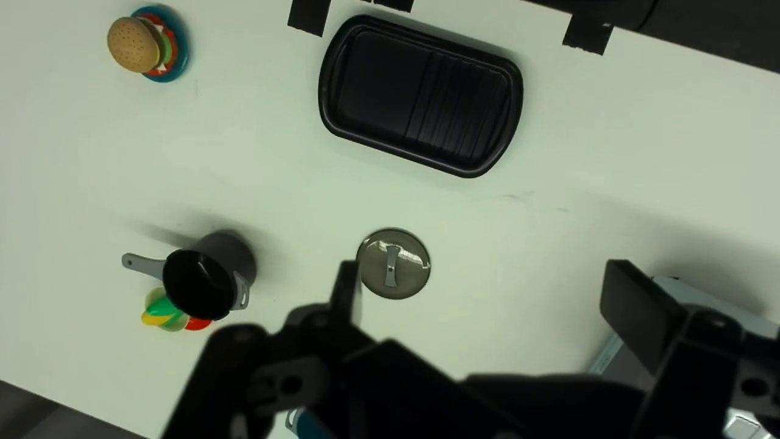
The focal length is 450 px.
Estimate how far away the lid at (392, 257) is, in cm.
70.0
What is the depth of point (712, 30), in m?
1.041
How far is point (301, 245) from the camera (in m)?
0.686
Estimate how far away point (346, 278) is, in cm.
14.2
